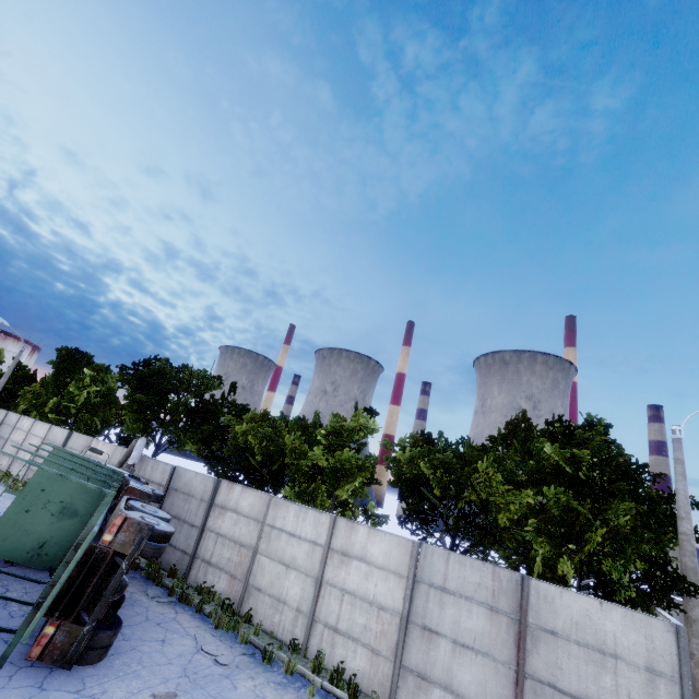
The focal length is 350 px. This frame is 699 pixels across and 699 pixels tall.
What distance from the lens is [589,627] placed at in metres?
7.49

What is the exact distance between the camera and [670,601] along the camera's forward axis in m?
8.86

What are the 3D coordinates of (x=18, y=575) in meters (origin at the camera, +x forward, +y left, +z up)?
(10.00, 9.48, -6.45)

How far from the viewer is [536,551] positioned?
11703mm

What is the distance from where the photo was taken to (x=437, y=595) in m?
9.19

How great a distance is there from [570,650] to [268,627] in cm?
824

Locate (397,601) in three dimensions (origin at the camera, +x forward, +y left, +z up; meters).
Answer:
(9.42, -1.28, -6.79)

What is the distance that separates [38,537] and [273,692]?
8805 millimetres

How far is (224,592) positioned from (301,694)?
16.1 ft

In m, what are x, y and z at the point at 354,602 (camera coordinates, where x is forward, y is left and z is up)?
(9.91, -0.14, -7.17)

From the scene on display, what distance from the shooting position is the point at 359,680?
9.05m

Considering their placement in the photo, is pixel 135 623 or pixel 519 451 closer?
pixel 135 623

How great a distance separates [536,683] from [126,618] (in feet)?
33.9

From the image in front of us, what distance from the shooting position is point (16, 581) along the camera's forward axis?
394 inches

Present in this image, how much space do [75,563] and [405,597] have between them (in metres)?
7.74

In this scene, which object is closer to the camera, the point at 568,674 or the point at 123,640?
the point at 568,674

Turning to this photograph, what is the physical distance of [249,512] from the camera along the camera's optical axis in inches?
508

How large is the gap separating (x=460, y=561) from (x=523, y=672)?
7.70 feet

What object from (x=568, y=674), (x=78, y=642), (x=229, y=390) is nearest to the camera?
(x=78, y=642)

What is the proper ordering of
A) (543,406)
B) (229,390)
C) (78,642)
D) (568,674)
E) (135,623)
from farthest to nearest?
1. (543,406)
2. (229,390)
3. (135,623)
4. (568,674)
5. (78,642)

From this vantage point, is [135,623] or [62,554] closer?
[135,623]

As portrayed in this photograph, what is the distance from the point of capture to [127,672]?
748cm

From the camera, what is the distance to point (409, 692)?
8.50 metres
